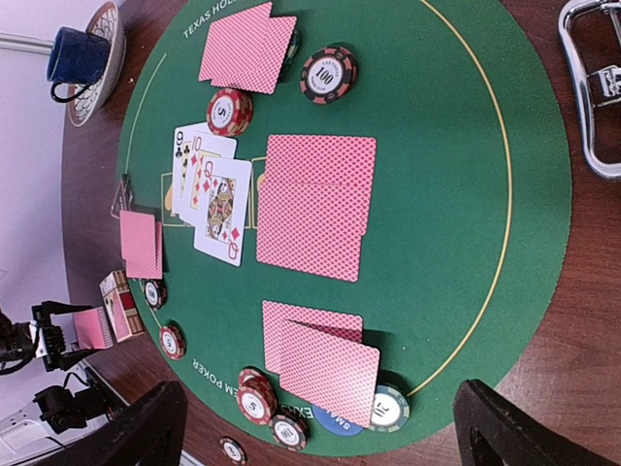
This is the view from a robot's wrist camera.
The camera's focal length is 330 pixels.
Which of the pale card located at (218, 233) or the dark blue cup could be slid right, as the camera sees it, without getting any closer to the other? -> The pale card
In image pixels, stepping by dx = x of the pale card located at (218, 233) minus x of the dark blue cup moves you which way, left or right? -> Right
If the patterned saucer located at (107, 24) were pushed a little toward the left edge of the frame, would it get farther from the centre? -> Yes
